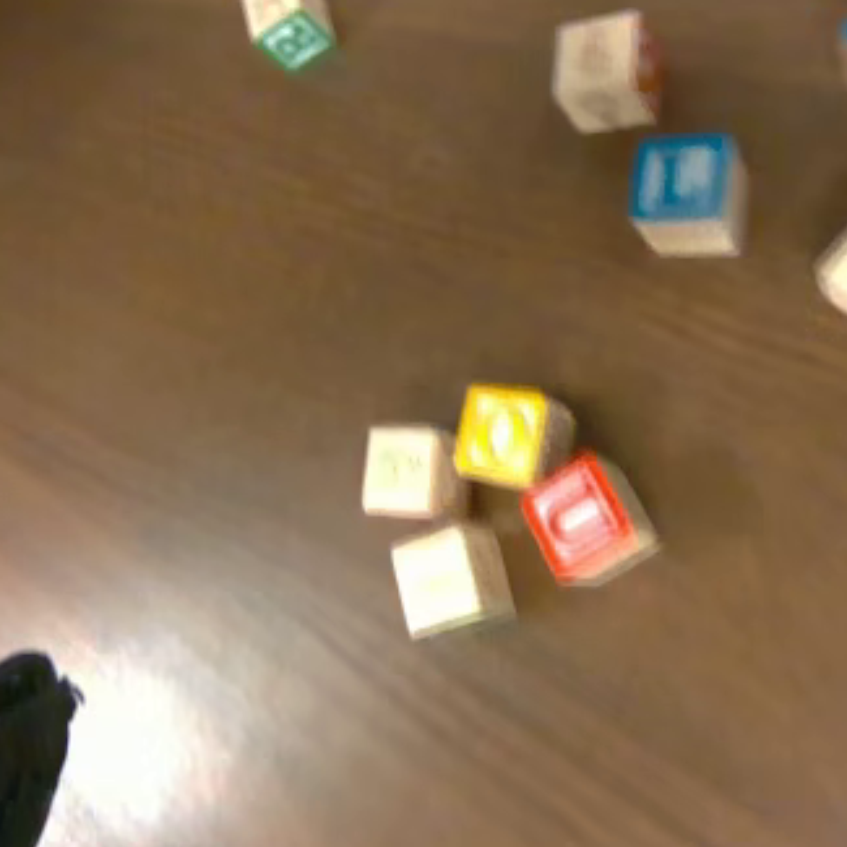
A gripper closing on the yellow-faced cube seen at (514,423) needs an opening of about 0.040m.
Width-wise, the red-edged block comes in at 0.034m.
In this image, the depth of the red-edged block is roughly 0.276m.
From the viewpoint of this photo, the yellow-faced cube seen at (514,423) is 0.297m away.
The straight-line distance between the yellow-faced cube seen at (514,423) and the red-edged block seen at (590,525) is 0.045m.
